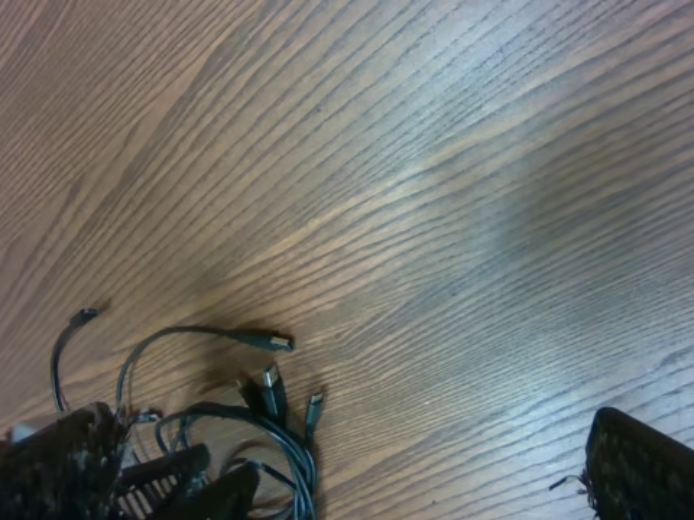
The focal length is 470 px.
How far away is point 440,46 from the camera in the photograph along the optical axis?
24.4 centimetres

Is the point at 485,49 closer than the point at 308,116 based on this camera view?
Yes

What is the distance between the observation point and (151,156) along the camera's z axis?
32.6 centimetres

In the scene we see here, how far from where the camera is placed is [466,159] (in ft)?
0.842

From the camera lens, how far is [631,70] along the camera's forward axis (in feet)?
0.718

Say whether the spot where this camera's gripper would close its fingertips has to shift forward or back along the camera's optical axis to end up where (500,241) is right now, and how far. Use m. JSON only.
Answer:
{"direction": "forward", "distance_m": 0.169}

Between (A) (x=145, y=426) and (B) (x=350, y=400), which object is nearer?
(B) (x=350, y=400)

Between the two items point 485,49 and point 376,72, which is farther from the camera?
point 376,72

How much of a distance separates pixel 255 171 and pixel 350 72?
0.087 m

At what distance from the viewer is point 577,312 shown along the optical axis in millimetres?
261

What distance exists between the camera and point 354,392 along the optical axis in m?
0.328

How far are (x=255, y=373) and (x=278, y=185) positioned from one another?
0.475ft

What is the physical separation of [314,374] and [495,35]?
241 millimetres

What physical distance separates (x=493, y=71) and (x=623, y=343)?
16.6cm

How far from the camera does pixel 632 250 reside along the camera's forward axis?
24.2 centimetres

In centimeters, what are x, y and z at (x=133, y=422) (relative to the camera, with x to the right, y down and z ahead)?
(-18.7, 14.3, 41.6)

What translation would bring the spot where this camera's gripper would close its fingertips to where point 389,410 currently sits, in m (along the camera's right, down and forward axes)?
(0.027, 0.070, 0.229)

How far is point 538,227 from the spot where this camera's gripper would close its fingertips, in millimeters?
197

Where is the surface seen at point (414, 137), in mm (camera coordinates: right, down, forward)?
(38, -69, 263)

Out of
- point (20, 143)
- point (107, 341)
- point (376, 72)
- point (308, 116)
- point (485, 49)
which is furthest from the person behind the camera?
point (107, 341)

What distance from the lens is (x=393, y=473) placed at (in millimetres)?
338

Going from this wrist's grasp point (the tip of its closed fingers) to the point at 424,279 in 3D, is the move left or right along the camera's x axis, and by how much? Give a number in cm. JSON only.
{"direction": "right", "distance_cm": 4.5}

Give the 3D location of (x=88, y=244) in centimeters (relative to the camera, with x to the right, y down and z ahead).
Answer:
(-20.1, -1.2, 37.0)

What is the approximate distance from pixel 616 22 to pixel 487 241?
123 millimetres

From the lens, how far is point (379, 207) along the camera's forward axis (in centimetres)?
28.2

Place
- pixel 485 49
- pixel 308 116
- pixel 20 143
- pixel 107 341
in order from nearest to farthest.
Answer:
pixel 485 49 < pixel 308 116 < pixel 20 143 < pixel 107 341

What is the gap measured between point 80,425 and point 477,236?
225 mm
